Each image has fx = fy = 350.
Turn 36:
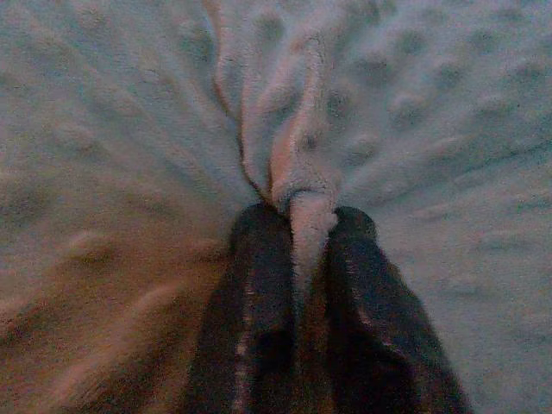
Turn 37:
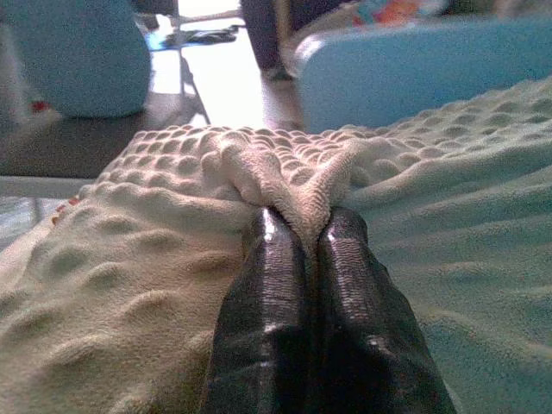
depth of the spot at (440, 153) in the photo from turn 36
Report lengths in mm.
roughly 107 millimetres
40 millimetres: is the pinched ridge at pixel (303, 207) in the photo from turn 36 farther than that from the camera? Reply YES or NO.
YES
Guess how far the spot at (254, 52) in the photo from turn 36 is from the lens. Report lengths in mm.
roughly 98 millimetres
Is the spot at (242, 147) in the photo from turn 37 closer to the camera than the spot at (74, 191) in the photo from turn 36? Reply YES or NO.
NO
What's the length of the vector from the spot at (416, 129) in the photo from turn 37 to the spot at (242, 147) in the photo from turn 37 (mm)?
roughly 124 millimetres
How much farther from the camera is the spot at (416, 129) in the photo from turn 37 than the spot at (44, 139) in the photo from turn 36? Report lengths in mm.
128 millimetres
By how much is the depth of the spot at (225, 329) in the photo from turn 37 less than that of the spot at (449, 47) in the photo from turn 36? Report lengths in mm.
51 millimetres
